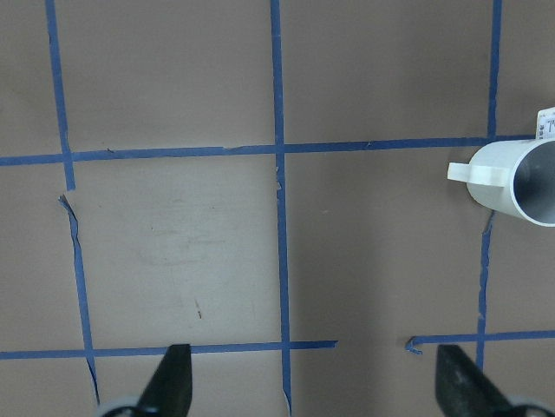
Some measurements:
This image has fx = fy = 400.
(1) Am I, at my fingertips, closer than 69 cm to the cup at 512,178?
[A] Yes
[B] No
Solution: [A]
